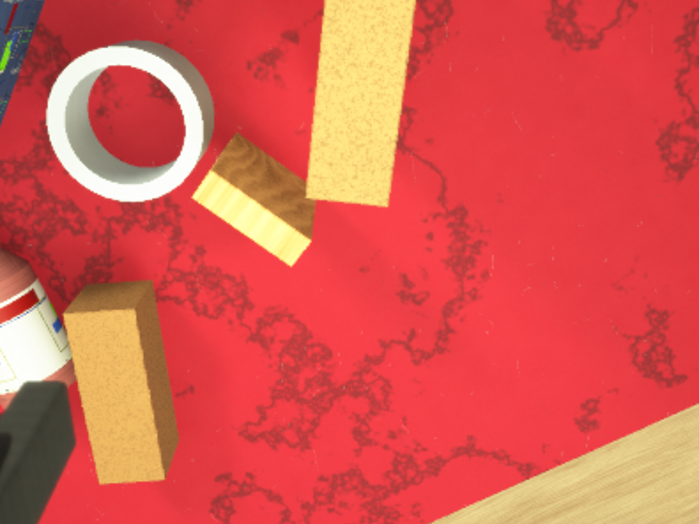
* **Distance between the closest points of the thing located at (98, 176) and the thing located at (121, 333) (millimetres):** 74
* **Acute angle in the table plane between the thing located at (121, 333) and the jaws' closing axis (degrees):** 85
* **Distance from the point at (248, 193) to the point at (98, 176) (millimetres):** 120
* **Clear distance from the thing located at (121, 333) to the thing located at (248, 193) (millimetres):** 109
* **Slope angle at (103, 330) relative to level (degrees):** 0
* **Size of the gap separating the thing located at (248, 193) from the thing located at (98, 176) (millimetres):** 10
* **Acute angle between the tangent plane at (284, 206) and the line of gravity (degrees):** 0
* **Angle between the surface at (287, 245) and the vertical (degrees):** 90
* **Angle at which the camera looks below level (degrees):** 70
